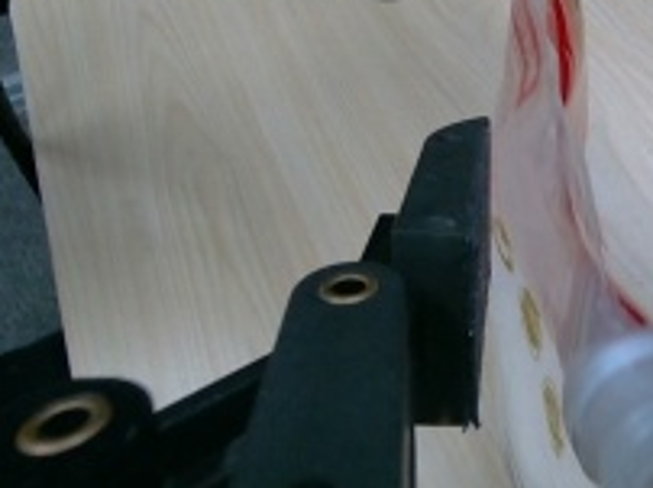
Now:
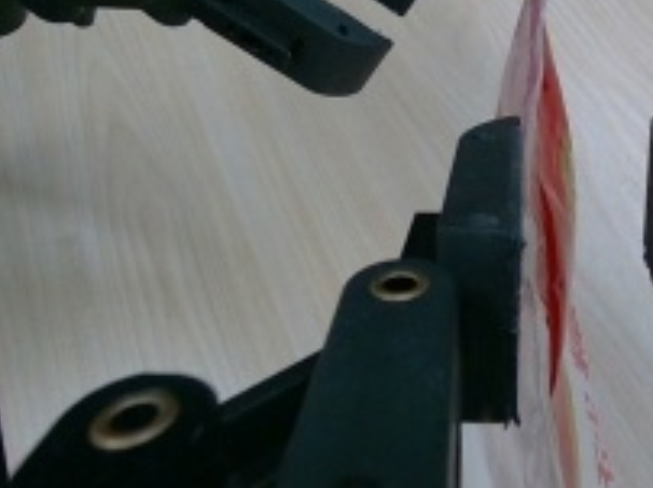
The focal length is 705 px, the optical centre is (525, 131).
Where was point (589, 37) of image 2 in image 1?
[607, 21]
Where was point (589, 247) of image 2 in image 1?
[612, 200]
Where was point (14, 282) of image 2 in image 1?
[82, 240]
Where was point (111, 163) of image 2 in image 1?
[169, 137]
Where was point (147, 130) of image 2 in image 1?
[201, 110]
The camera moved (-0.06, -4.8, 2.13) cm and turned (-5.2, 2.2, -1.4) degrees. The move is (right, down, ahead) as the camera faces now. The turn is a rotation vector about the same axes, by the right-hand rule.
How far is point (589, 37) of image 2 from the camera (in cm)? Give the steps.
In image 1: (607, 21)
Lens distortion: small
Without the rotation = (607, 21) rotated by (5.2, -2.2, 1.4) degrees = (584, -43)
Disparity in y = -43 − 37 = -80 px
Pixels from centre = -43 − 131 = -174 px
Depth = (focal length × move down − pixels from centre × move ahead) ÷ disparity = (705 × (-4.8) − (-174) × 2.13) ÷ (-80) = (-3384 − (-370.62)) ÷ (-80) = -3013.38 ÷ (-80) = 37.7 cm
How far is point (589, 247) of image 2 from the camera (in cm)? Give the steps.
In image 1: (612, 200)
Lens distortion: small
Without the rotation = (612, 200) rotated by (5.2, -2.2, 1.4) degrees = (583, 137)
Disparity in y = 137 − 247 = -110 px
Pixels from centre = 137 − 131 = 6 px
Depth = (focal length × move down − pixels from centre × move ahead) ÷ disparity = (705 × (-4.8) − 6 × 2.13) ÷ (-110) = (-3384 − 12.78) ÷ (-110) = -3396.78 ÷ (-110) = 30.9 cm
